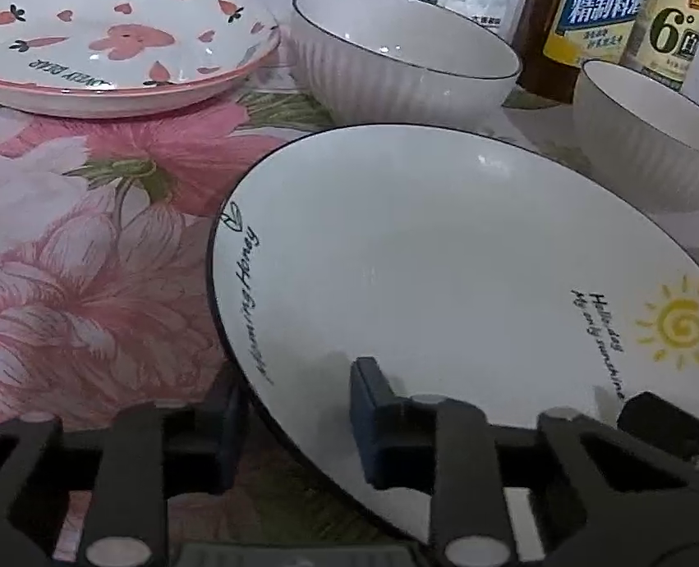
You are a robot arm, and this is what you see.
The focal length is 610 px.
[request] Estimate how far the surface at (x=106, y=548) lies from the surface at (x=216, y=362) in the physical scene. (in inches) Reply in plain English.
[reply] Straight-line distance, the surface at (x=216, y=362) to the surface at (x=106, y=548): 4.8 inches.
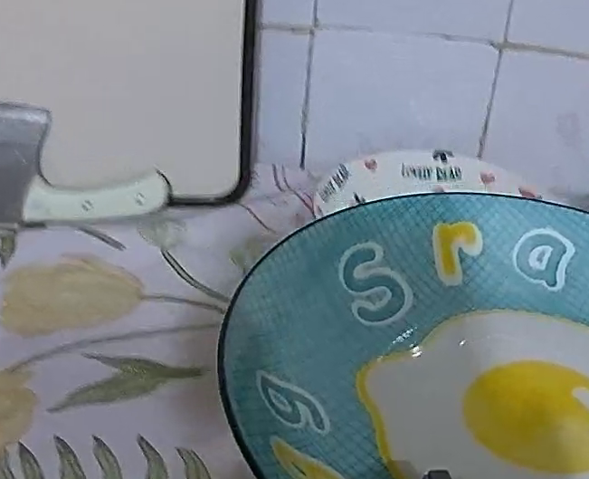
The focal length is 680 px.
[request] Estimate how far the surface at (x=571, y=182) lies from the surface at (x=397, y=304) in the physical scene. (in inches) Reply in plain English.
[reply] Straight-line distance, the surface at (x=397, y=304) to the surface at (x=571, y=182): 16.6 inches.
